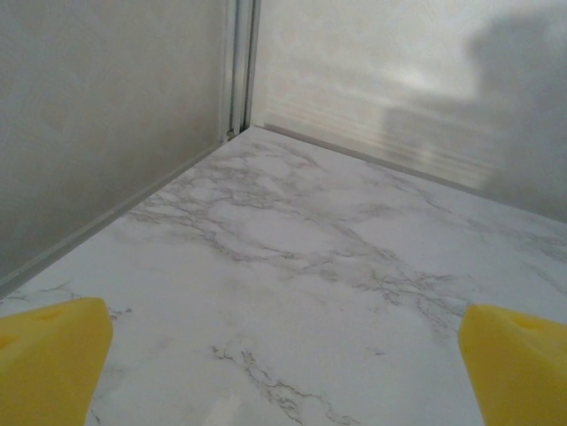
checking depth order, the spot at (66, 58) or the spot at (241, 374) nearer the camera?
spot at (241, 374)
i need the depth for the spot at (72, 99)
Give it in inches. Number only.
11.5
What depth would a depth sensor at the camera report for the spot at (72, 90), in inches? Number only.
11.3
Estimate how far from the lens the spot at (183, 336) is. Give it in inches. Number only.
8.9
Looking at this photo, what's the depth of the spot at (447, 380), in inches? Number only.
8.9
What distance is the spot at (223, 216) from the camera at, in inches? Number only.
13.1
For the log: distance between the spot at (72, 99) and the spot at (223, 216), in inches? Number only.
6.4
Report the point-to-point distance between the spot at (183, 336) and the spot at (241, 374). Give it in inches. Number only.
1.8
